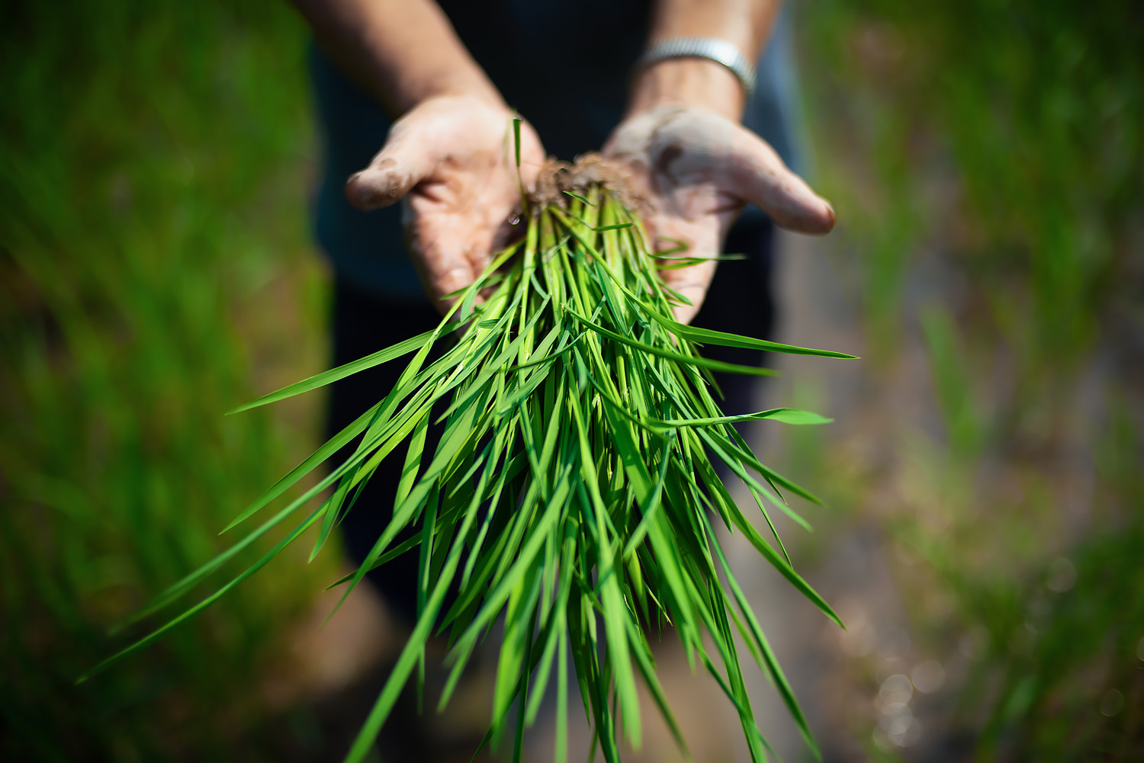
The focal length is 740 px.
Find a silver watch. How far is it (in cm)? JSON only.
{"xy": [702, 52], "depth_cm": 44.0}
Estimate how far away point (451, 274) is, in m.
0.38
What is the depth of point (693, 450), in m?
0.30
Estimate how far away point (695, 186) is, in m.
0.41
